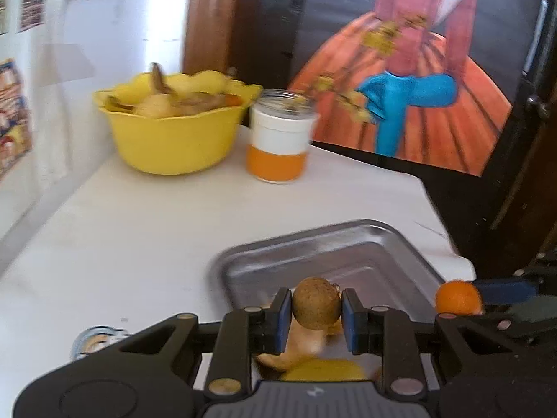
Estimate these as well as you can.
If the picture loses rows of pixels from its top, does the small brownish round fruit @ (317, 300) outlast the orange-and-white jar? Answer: Yes
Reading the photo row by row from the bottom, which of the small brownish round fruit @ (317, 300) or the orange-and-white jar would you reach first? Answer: The small brownish round fruit
